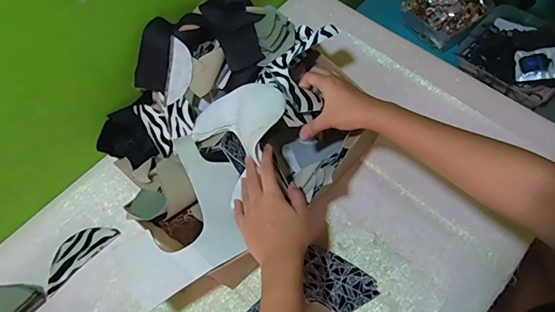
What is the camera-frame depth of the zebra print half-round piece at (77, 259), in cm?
61.2
